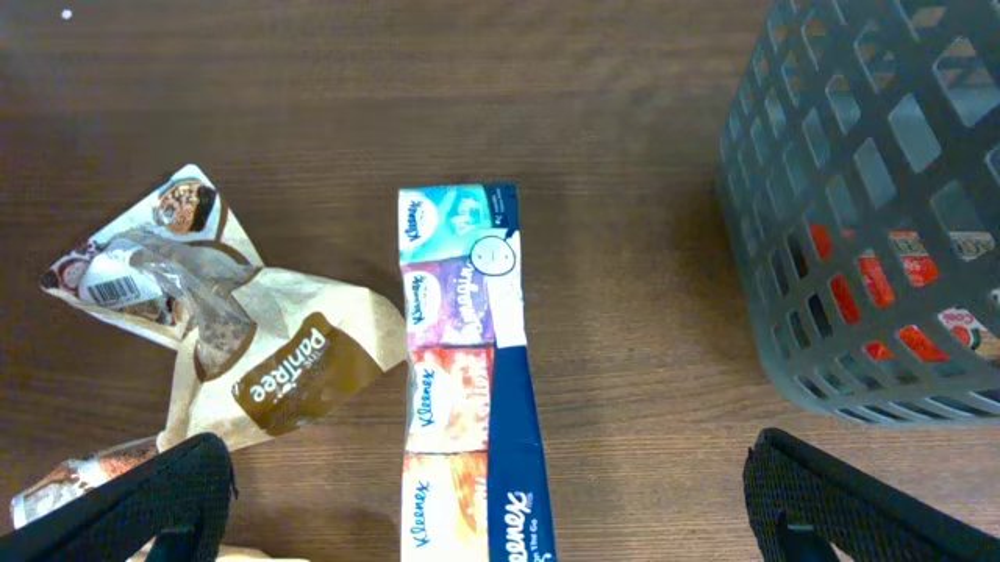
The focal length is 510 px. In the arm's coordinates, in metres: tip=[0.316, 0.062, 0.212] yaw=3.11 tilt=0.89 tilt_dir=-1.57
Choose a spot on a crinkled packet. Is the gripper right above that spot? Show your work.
Crinkled packet: pixel (286, 336)
Spot straight below the gripper: (509, 494)
Offset right in the image: about -0.129 m
Offset up in the image: about 0.084 m
Image right, in the arm's axes = (cos(yaw), sin(yaw)) = (cos(3.11), sin(3.11)) = (-1.000, 0.032)
Image up, in the arm's axes = (-sin(yaw), cos(yaw)) = (-0.032, -1.000)
Move = offset right * image right + offset up * image up = -0.129 * (-1.000, 0.032) + 0.084 * (-0.032, -1.000) = (0.126, -0.088) m
New position = tip + move = (0.316, 0.062) + (0.126, -0.088) = (0.442, -0.026) m
Length of the move = sqrt(0.126^2 + (-0.088)^2) = 0.154 m
Lined up (within 0.02 m)? 0.154 >= 0.02, so no
